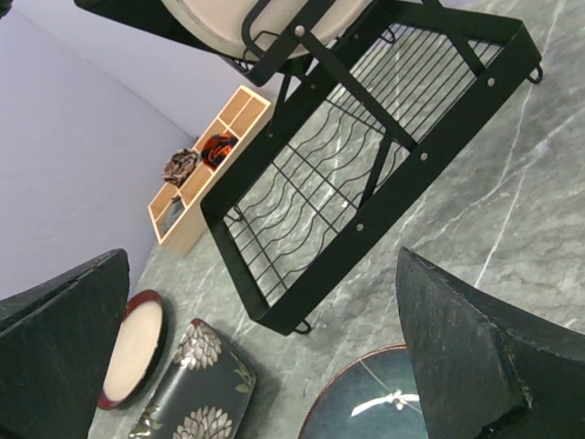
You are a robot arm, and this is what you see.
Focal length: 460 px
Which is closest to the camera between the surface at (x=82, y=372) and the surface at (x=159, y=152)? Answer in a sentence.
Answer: In this photo, of the surface at (x=82, y=372) and the surface at (x=159, y=152), the one closer to the camera is the surface at (x=82, y=372).
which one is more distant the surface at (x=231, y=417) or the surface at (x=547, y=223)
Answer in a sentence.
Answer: Comparing the surface at (x=547, y=223) and the surface at (x=231, y=417), the more distant object is the surface at (x=231, y=417).
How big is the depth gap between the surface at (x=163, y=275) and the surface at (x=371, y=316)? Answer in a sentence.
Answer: From the camera, the surface at (x=163, y=275) is more distant than the surface at (x=371, y=316) by 370 mm.
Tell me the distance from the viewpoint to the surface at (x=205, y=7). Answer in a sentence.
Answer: The estimated depth of the surface at (x=205, y=7) from the camera is 332 mm.
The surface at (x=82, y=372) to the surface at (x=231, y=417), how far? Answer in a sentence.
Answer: A straight line from the surface at (x=82, y=372) to the surface at (x=231, y=417) would be 470 mm long.
